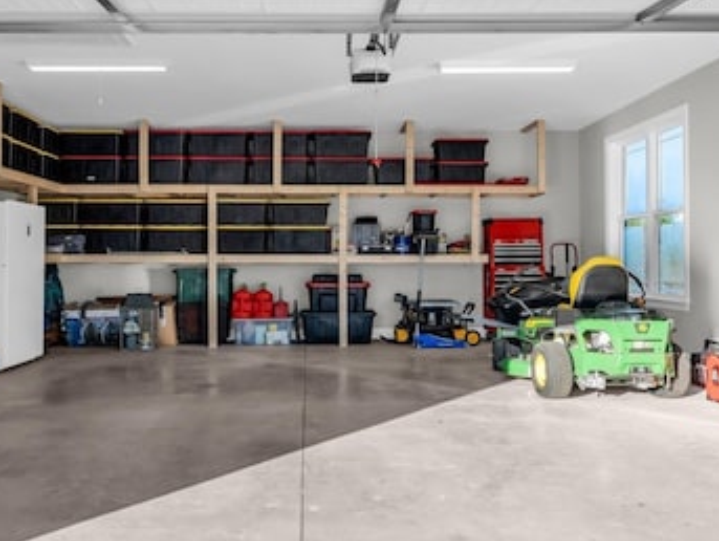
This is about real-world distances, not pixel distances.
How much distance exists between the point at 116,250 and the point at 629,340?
6085 millimetres

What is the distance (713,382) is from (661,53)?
2.78 metres

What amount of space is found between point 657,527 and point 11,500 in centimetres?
272

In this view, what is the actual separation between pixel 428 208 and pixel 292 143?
2119mm

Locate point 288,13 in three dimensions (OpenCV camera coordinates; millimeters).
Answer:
(-497, -1782, 4703)

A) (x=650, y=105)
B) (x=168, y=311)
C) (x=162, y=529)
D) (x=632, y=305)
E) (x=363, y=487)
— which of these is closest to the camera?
(x=162, y=529)

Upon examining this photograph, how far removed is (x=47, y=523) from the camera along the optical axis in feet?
8.99

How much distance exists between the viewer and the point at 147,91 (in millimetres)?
6874

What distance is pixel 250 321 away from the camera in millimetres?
8675

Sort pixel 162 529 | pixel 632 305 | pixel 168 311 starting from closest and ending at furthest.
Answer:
pixel 162 529 < pixel 632 305 < pixel 168 311

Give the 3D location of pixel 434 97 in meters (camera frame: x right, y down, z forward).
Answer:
(0.81, -1.87, 7.39)

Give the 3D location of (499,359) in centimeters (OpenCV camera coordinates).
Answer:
(133, 84, 654)

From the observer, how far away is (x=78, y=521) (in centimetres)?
276

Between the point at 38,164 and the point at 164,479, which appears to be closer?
the point at 164,479

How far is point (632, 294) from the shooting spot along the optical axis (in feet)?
25.4

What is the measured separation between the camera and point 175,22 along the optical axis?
4774mm

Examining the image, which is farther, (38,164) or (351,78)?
(38,164)

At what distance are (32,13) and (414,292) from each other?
588 centimetres

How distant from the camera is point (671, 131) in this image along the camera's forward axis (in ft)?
23.2

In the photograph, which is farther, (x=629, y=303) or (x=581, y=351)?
(x=629, y=303)

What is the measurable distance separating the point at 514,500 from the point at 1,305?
5.45 m

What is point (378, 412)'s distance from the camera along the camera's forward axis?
15.7ft

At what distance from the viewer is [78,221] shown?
27.5 feet
